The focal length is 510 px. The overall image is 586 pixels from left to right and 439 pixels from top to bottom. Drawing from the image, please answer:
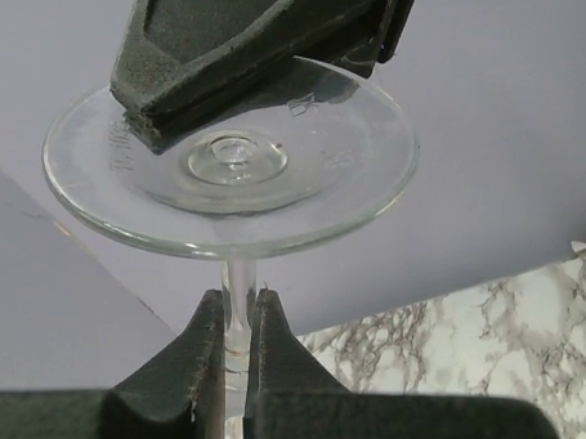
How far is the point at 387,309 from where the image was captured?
826 mm

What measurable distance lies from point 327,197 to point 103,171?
0.142 feet

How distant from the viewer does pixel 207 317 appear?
0.389 feet

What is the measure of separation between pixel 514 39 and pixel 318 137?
1.703 feet

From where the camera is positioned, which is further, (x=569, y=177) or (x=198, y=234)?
(x=569, y=177)

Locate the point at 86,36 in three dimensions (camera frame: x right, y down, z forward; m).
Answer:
(-0.240, -0.213, 0.581)

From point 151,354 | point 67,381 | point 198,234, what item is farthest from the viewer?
point 151,354

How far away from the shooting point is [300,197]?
0.097 meters

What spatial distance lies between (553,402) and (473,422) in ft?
1.990

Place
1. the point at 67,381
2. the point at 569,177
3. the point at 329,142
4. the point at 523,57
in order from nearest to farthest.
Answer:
the point at 329,142 < the point at 523,57 < the point at 569,177 < the point at 67,381

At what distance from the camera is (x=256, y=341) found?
0.102 meters

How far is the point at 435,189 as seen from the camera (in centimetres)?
67.5

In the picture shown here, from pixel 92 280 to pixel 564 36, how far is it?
2.394 ft

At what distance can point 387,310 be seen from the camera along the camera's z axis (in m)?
0.794

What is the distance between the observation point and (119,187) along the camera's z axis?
93 mm

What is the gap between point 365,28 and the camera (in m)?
0.137

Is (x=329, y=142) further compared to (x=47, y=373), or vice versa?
(x=47, y=373)

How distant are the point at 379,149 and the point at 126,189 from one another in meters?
0.051

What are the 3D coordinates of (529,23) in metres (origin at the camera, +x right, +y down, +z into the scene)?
(0.242, -0.200, 0.532)

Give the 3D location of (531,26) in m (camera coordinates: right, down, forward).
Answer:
(0.244, -0.198, 0.533)

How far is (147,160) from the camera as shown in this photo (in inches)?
3.97

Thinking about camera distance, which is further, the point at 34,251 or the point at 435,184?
the point at 34,251

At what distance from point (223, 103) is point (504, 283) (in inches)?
26.44
